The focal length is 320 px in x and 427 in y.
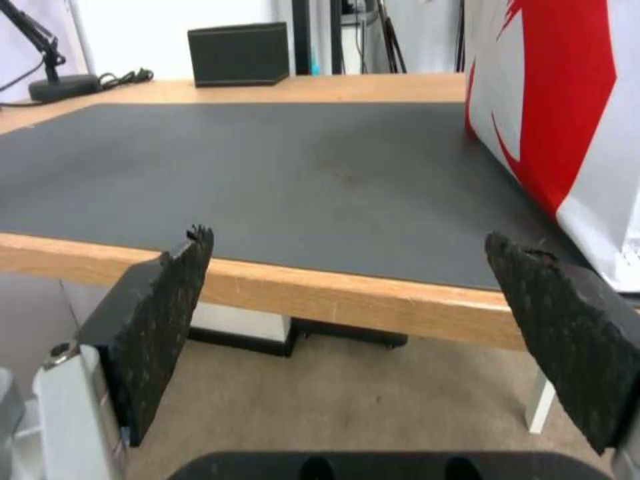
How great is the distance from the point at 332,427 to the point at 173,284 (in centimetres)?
101.6

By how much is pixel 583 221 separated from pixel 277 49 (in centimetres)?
69.2

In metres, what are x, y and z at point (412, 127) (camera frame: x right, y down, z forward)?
(0.128, -0.120, 0.455)

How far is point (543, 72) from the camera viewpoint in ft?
0.680

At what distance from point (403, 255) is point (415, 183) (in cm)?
10.2

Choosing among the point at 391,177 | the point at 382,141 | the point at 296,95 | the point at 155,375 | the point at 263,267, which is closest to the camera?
the point at 155,375

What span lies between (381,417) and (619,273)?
0.927 meters

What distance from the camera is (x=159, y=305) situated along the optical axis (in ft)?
0.297

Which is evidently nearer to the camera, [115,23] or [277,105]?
[277,105]

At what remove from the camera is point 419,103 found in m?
0.549

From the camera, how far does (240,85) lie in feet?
2.490

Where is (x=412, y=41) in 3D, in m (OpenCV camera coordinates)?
(0.770, -1.264, 2.720)

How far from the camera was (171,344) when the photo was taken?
95 millimetres

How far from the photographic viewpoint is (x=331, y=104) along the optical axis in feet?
1.892

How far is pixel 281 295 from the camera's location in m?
0.249

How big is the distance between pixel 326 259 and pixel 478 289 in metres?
0.108

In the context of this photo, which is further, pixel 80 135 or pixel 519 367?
pixel 519 367

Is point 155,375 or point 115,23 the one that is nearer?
point 155,375

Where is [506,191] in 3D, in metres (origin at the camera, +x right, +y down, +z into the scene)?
(0.174, -0.035, 0.304)

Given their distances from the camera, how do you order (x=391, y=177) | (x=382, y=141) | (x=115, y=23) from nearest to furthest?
(x=391, y=177)
(x=382, y=141)
(x=115, y=23)

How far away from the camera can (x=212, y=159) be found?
414 mm

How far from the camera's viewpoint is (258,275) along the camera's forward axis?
0.814 ft
